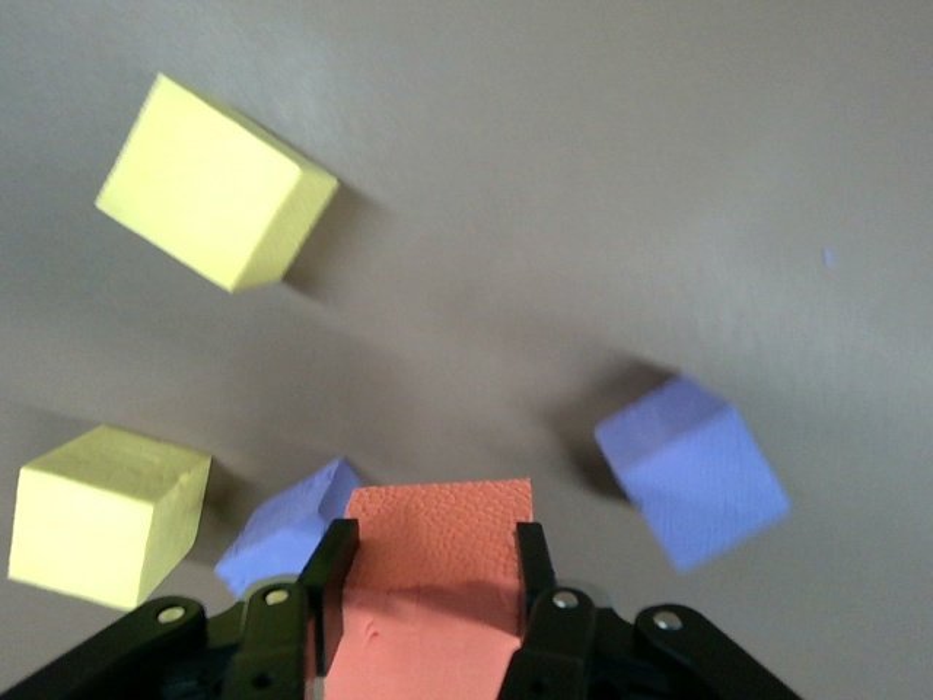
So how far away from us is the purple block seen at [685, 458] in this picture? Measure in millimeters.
251 mm
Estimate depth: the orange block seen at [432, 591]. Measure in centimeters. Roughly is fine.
14 cm
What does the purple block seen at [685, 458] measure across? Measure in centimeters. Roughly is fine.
6 cm
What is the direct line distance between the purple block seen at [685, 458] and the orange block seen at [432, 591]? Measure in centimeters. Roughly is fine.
15 cm
